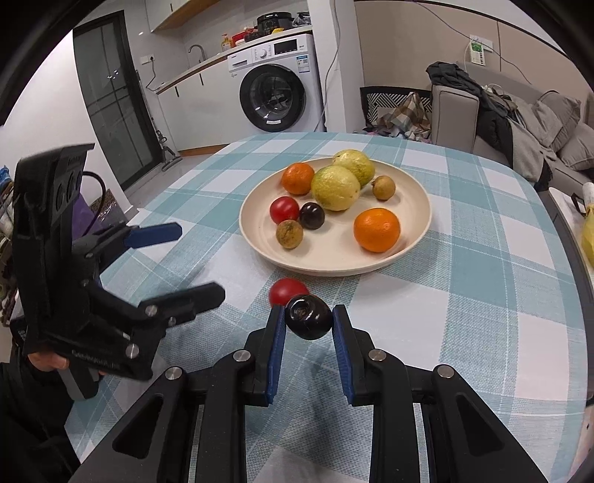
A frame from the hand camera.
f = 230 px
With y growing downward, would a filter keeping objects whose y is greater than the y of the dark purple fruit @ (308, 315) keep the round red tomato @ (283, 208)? no
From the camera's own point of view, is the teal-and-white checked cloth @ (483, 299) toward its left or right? right
